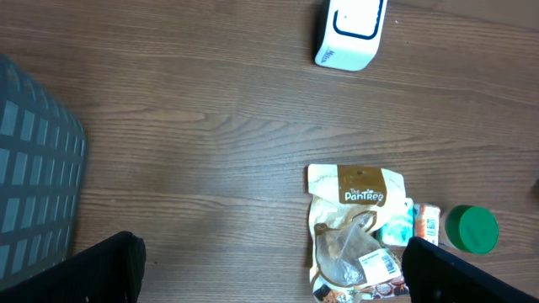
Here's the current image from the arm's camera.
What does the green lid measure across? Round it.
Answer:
7cm
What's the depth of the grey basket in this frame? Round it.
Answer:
25cm
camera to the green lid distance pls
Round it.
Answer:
38cm
